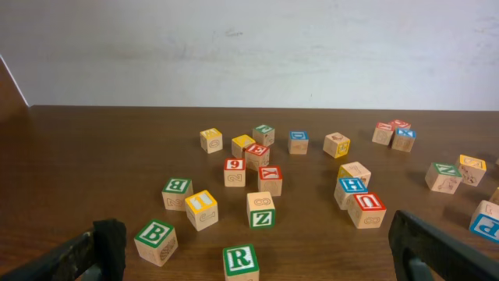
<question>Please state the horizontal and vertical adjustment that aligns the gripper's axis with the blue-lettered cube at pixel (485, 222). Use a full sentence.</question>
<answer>In the tool frame, pointing the fingers straight at the blue-lettered cube at pixel (485, 222) calls for a shift of 10.9 inches right and 5.6 inches down.</answer>
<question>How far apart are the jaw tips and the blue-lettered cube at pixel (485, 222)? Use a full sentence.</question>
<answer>Right now, the blue-lettered cube at pixel (485, 222) is 13.6 inches from the gripper tips.</answer>
